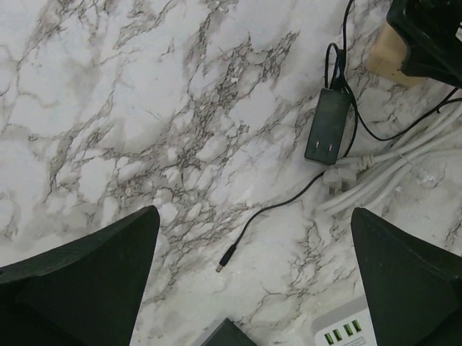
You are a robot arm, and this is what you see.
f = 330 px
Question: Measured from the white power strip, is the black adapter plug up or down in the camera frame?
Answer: up

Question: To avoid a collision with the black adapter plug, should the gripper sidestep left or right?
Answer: left

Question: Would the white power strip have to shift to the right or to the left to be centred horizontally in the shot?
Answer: left

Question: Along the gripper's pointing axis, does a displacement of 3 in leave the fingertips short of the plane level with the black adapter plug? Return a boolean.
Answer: true

